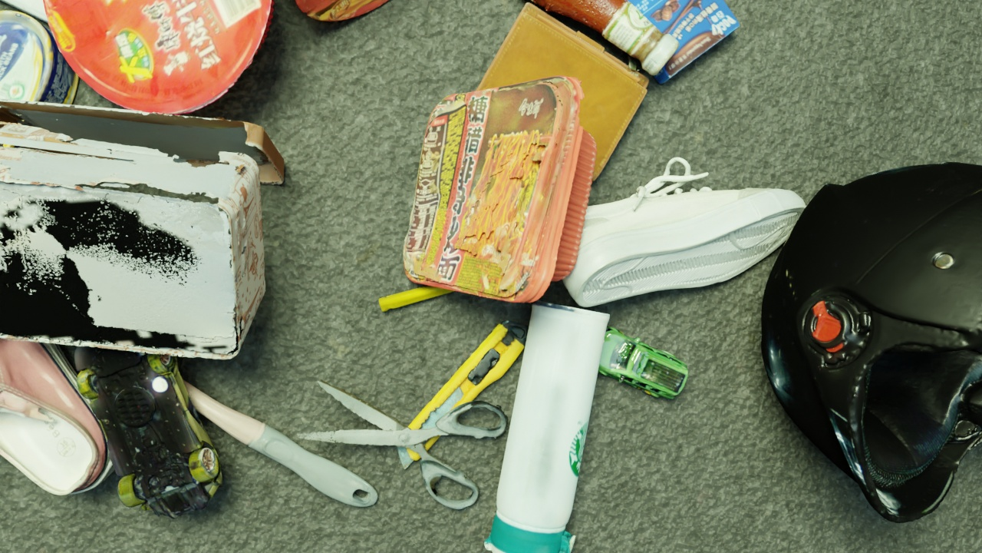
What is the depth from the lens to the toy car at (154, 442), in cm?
53.1
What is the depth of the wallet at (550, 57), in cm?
61.4
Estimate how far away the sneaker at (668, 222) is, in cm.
60.9
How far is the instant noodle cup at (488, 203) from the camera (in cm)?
55.2
